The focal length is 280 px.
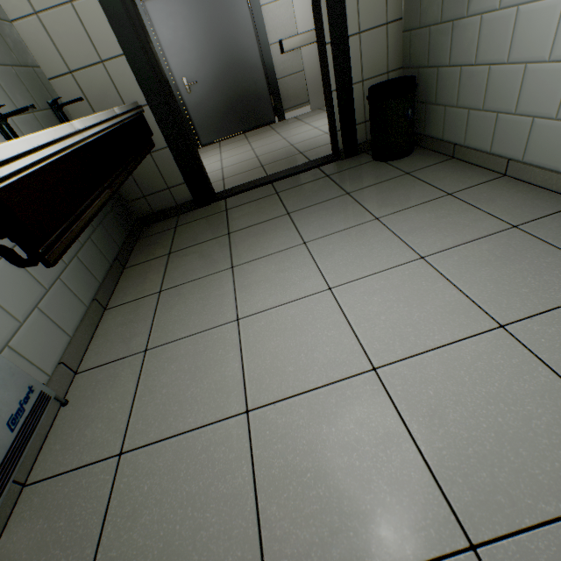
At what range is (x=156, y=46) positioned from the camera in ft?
14.6

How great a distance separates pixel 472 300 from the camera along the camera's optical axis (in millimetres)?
1168

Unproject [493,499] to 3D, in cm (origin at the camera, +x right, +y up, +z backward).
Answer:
(53, -55, -70)

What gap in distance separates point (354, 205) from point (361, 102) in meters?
1.25

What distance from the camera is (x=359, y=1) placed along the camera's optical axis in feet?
7.18

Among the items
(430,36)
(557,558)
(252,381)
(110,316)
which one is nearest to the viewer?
(557,558)

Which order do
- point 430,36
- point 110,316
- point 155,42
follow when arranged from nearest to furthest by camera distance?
1. point 110,316
2. point 430,36
3. point 155,42

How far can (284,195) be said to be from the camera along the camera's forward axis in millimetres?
2555

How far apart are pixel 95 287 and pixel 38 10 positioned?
1924mm

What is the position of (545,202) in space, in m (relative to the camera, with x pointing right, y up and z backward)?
(1.44, 0.42, -1.52)

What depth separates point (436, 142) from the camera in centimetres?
236

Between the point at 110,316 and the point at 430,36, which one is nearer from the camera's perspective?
the point at 110,316

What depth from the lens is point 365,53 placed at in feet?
7.84

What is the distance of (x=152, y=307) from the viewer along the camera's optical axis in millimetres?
1730

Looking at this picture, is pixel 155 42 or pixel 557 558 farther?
pixel 155 42

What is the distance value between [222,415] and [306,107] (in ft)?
18.9

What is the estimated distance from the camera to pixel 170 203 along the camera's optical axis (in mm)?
2799

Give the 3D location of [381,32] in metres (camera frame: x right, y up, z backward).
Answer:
(0.84, 2.06, -2.33)

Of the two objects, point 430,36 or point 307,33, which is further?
point 307,33

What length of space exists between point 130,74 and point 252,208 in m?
1.36

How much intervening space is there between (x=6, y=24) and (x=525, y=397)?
3407mm

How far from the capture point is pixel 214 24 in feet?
14.5

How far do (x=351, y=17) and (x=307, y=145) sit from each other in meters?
1.43
